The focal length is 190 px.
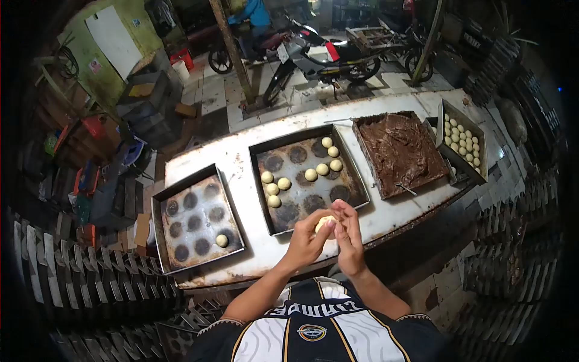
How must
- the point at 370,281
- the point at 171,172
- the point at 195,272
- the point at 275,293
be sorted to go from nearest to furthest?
the point at 370,281
the point at 275,293
the point at 195,272
the point at 171,172

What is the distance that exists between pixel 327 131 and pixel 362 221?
0.464m

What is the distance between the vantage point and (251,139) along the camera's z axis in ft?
3.011

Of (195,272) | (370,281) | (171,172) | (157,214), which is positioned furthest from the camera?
(171,172)

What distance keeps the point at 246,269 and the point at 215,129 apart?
2097mm

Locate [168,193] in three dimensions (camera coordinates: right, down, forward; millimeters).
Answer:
(-617, 57, 798)

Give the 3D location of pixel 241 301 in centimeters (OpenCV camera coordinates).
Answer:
(-11.0, 27.5, 34.9)

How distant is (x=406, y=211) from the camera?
71.4 centimetres

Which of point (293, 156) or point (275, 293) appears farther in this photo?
point (293, 156)

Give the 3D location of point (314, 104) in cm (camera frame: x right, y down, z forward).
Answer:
(35.2, -108.2, 240.1)

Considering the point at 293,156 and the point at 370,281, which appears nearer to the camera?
the point at 370,281

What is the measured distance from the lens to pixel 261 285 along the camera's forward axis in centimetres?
36.2

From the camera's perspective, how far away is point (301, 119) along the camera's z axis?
945mm

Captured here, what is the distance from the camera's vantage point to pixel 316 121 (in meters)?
0.927

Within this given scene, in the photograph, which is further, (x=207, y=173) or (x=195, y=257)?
(x=207, y=173)

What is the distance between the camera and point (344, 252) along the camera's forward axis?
0.326m

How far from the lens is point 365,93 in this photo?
2.451m

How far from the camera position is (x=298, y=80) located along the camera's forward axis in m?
2.278

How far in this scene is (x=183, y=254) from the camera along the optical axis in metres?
0.693

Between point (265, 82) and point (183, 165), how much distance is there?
220.9 centimetres

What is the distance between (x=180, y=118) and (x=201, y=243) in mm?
2420

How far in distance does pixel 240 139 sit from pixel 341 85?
2197mm

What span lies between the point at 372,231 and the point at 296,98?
2.089 metres
